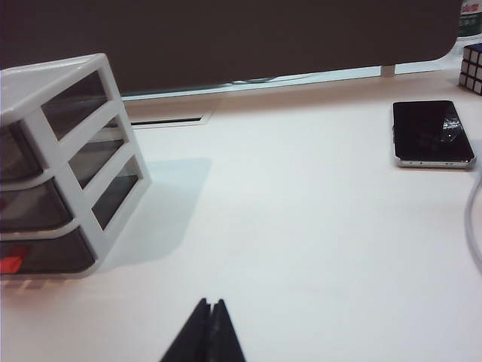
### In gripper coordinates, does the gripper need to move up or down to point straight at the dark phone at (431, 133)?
down

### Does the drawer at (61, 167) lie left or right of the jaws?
left

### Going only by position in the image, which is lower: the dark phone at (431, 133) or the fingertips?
The fingertips.

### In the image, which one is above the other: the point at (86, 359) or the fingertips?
The fingertips.

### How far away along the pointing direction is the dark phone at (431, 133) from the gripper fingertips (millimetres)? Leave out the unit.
322

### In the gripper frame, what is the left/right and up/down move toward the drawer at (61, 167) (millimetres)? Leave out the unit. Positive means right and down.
[-143, 54]

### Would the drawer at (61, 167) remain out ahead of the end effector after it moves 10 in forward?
No.

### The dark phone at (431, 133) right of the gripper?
Yes.

